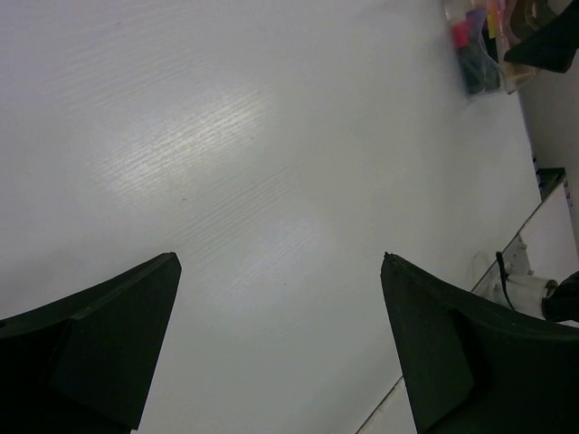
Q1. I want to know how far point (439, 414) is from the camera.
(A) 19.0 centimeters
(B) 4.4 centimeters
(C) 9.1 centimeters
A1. C

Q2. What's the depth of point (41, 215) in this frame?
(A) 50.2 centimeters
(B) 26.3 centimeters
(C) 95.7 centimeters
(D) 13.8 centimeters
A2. B

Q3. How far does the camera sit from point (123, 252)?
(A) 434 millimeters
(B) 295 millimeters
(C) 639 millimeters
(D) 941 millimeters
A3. B

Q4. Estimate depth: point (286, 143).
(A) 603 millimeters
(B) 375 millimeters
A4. B

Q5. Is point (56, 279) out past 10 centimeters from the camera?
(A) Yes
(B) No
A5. A

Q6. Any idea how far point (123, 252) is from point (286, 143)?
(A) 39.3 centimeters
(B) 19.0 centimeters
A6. B

